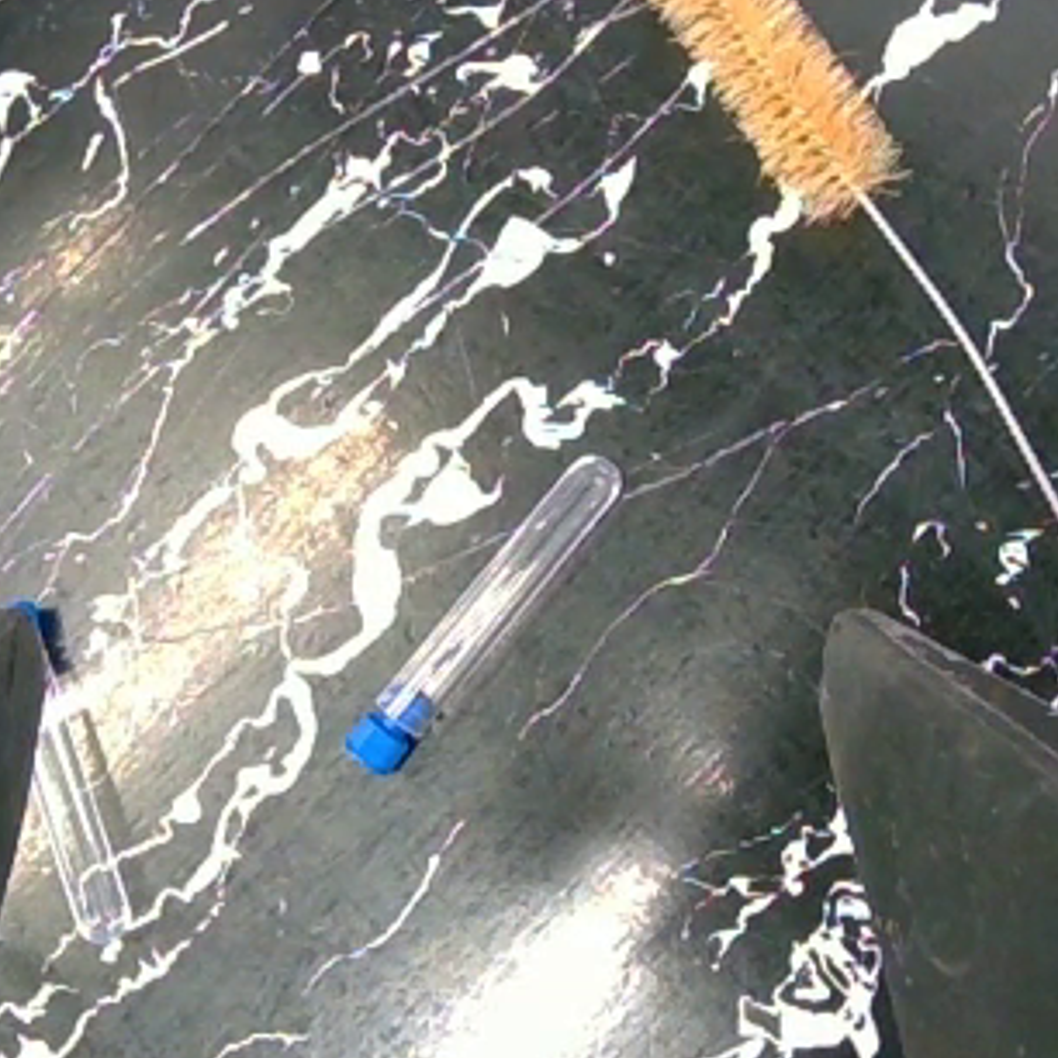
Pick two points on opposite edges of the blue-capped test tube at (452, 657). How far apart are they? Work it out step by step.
True size ≈ 8.8 cm
Endpoints: (364, 766), (609, 466)
Size in the image = √((609 − 364)² + (766 − 466)²) = 387 px
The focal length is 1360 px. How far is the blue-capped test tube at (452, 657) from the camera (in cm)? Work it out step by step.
Depth = focal length × true size ÷ size in the image = 1360 × 8.8 ÷ 387 = 30.9 cm
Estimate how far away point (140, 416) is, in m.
0.349
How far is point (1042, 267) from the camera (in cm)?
30.2
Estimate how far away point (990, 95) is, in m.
0.313
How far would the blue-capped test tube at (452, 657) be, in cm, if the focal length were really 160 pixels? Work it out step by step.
Depth = focal length × true size ÷ size in the image = 160 × 8.8 ÷ 387 = 3.6 cm
